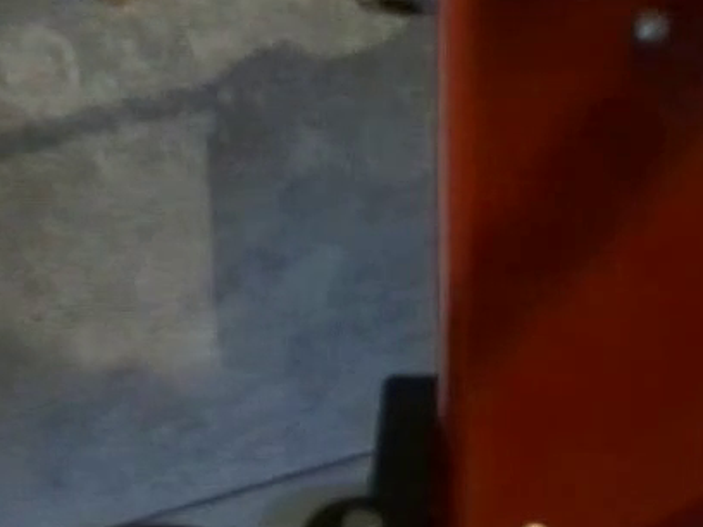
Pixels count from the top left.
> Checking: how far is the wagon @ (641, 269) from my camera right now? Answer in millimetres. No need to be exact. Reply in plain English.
It's about 155 millimetres away.
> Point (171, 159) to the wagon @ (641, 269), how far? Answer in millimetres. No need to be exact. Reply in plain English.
approx 78 millimetres
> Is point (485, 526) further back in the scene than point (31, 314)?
no
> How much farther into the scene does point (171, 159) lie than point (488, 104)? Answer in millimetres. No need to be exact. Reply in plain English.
By about 47 millimetres.
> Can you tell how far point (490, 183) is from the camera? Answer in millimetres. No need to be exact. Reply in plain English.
The camera is 153 millimetres from point (490, 183).
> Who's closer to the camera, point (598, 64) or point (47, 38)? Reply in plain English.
That would be point (598, 64).
